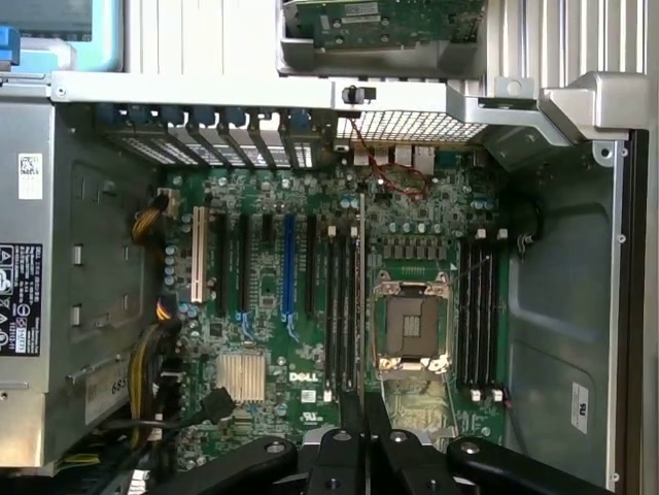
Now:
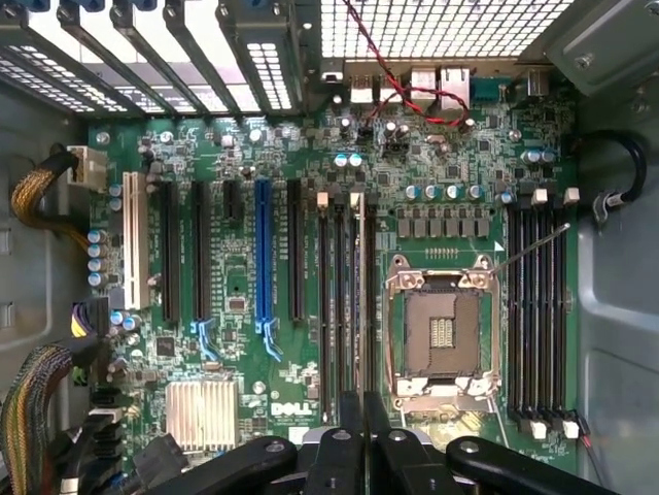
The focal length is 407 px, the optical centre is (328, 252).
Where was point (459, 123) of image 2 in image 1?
[428, 180]
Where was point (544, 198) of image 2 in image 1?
[483, 235]
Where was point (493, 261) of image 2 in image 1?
[449, 277]
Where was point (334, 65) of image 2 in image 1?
[343, 142]
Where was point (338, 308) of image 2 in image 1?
[339, 306]
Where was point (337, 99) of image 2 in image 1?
[344, 161]
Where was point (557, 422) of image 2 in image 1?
[488, 390]
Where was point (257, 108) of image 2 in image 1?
[288, 165]
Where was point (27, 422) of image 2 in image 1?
[144, 370]
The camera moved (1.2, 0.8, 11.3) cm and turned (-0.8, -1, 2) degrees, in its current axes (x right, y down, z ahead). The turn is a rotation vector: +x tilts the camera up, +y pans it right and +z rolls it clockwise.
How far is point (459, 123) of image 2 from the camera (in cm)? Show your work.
In image 1: (428, 180)
Lens distortion: small
With the camera's turn undone = (428, 180) rotated by (0.8, 1, -2) degrees = (433, 170)
Parallax in y = 170 - 123 = 47 px
Pixels from centre = 170 - 252 = -82 px
Depth = (focal length * move down - pixels from centre * move ahead) / parallax = (407 * 0.8 - (-82) * 11.3) / 47 = (325.6 - (-926.6)) / 47 = 1252.2 / 47 = 26.6 cm
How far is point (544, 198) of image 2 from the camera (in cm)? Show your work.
In image 1: (483, 235)
Lens distortion: small
With the camera's turn undone = (483, 235) rotated by (0.8, 1, -2) degrees = (491, 224)
Parallax in x = 491 - 544 = -53 px
Pixels from centre = 491 - 328 = 163 px
Depth = (focal length * move right - pixels from centre * move ahead) / parallax = (407 * 1.2 - 163 * 11.3) / (-53) = (488.4 - 1841.9) / (-53) = -1353.5 / (-53) = 25.5 cm
